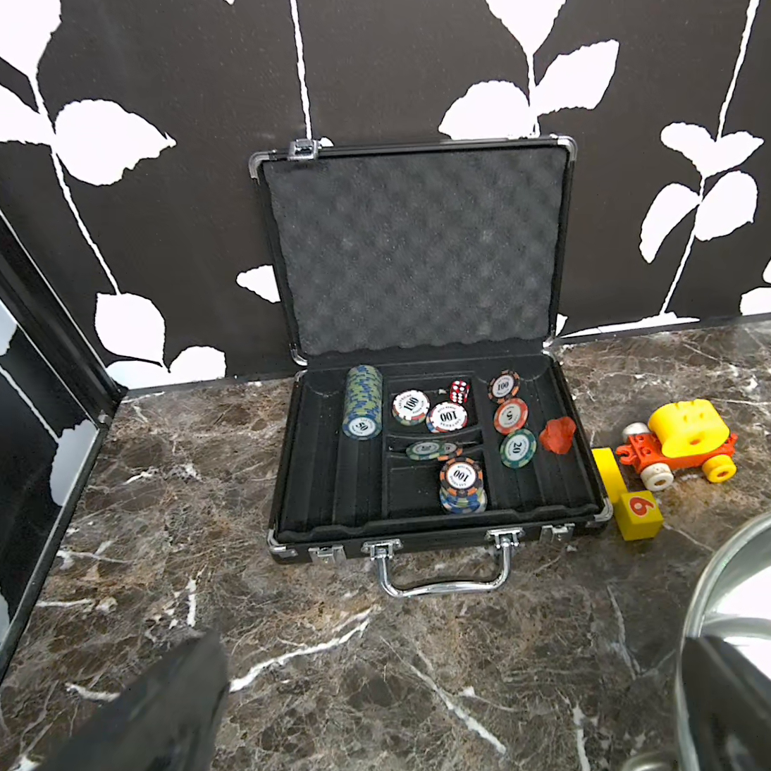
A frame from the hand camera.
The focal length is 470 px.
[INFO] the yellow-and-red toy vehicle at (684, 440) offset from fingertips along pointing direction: 31 cm
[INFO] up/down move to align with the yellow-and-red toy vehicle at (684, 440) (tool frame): 15 cm down
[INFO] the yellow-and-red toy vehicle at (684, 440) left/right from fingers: 22 cm to the right
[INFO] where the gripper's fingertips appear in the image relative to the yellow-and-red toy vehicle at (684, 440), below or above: below
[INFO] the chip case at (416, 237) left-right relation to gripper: left
